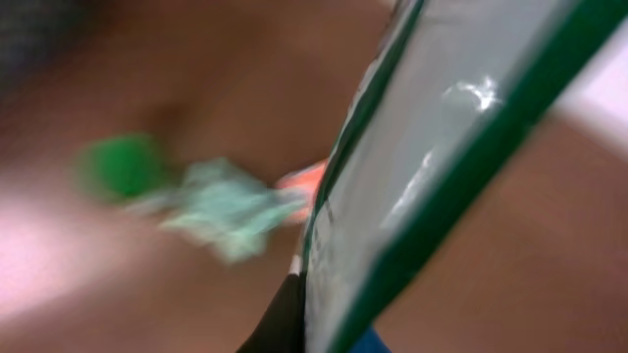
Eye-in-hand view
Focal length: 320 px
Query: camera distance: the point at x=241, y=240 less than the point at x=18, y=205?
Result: yes
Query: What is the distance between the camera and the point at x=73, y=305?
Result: Looks like 13.9 inches.
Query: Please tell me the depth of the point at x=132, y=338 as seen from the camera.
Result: The point at x=132, y=338 sits about 13.3 inches away.
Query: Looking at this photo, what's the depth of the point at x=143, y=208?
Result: Roughly 15.0 inches from the viewpoint.
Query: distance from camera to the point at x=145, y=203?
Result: 15.1 inches from the camera.
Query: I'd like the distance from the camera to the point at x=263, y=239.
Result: 14.1 inches from the camera.
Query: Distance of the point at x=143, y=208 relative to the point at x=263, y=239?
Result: Estimated: 6.0 inches.
